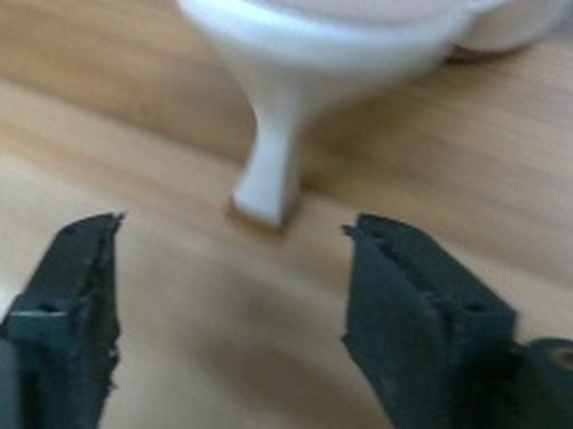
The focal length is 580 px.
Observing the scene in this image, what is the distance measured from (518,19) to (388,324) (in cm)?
16.4

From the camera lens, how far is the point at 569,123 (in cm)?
19.6

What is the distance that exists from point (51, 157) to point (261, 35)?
0.325 feet

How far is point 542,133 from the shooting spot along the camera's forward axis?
0.192 meters

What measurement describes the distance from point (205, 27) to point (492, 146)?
0.119 metres

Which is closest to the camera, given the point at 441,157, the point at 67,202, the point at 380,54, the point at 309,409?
the point at 380,54

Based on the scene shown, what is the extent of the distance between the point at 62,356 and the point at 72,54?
0.490 feet

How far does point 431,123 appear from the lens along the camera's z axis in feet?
0.622

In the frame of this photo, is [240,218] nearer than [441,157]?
Yes

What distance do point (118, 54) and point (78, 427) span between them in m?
0.151

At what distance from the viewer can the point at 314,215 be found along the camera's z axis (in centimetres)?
15.5

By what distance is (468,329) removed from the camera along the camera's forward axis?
75 millimetres

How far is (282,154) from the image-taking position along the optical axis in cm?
13.0

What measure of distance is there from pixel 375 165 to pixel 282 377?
7.1 centimetres

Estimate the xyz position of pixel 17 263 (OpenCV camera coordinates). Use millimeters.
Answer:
(-71, 13, 144)

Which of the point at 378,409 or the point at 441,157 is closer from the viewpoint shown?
the point at 378,409

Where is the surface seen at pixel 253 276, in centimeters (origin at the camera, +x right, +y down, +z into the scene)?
(-0.9, 1.6, 15.1)

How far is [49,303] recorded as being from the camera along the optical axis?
0.069 metres

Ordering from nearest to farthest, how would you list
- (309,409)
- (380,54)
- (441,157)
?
(380,54) < (309,409) < (441,157)

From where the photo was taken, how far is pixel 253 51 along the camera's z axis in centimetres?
9.1

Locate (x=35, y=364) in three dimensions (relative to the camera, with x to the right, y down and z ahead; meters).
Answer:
(-0.031, 0.019, 0.068)

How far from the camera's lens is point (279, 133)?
125 millimetres
